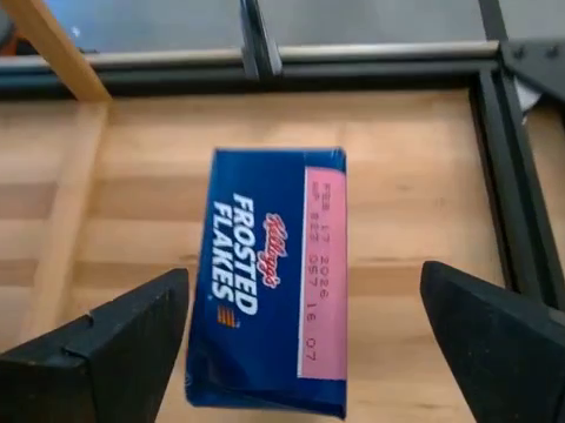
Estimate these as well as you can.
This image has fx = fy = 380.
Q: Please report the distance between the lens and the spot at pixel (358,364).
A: Approx. 203 mm
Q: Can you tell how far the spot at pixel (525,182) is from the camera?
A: Approx. 220 mm
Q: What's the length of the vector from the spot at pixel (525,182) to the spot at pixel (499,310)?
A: Approx. 177 mm
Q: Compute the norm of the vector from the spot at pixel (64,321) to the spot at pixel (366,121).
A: Approx. 229 mm
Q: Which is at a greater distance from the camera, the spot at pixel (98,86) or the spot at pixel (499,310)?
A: The spot at pixel (98,86)
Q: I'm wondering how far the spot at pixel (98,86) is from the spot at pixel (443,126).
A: Approx. 236 mm
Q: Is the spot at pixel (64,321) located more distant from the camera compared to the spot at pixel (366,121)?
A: Nope
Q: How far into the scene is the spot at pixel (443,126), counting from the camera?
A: Approx. 256 mm
